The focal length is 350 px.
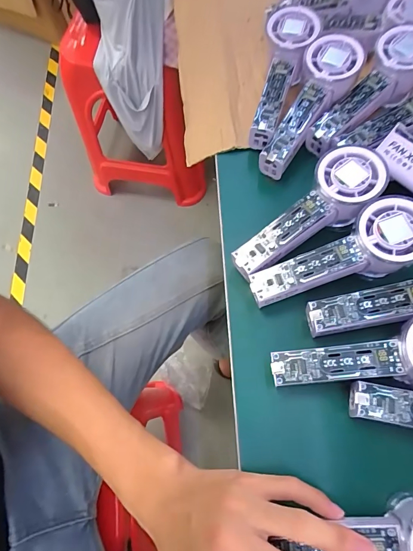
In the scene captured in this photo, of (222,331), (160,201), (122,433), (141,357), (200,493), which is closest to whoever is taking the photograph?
(200,493)

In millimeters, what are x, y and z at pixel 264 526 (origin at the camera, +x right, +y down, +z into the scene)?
(36, 154, 216)

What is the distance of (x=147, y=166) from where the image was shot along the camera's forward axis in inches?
45.09

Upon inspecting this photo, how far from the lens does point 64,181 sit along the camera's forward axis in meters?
1.328

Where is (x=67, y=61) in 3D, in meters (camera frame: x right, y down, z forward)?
(-0.354, -0.543, 0.893)

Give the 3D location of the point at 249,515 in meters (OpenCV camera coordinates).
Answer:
(0.027, 0.151, 0.222)

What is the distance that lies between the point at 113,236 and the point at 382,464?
126.1 cm

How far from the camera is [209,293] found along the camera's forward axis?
559mm

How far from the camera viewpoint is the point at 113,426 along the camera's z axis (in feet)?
0.980

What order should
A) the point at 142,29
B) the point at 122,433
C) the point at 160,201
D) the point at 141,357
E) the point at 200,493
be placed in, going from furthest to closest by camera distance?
the point at 160,201 > the point at 142,29 > the point at 141,357 > the point at 122,433 > the point at 200,493

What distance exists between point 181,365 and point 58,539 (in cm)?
62.8

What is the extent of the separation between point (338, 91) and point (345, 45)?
43 mm

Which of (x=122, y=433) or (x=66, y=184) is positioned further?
(x=66, y=184)

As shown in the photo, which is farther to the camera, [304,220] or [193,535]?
[304,220]

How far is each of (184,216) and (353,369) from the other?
1.095 meters

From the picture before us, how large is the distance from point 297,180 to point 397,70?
138 millimetres

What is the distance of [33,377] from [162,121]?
0.806 metres

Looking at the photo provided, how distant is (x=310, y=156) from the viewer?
1.236ft

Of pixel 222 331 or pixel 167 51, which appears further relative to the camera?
pixel 167 51

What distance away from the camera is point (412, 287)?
27.2cm

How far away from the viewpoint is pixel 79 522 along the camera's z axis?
1.378ft

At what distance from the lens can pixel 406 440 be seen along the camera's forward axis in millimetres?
274

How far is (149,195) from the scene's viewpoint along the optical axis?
128.2 centimetres
